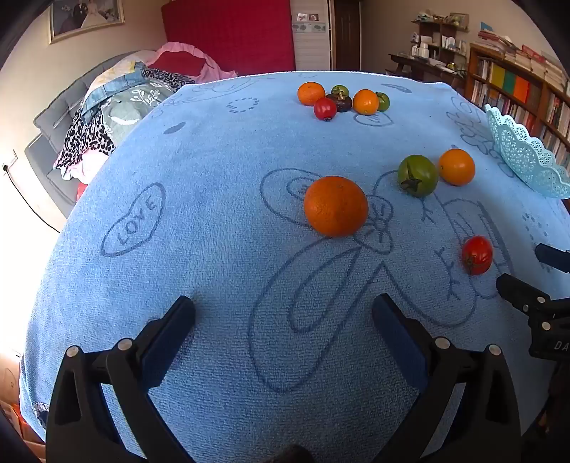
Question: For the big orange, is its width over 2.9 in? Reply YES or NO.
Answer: NO.

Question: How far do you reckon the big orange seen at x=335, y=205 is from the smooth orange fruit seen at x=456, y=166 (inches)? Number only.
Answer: 5.6

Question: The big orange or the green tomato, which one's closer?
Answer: big orange

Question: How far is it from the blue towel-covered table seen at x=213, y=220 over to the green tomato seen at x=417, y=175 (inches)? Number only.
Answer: 6.1

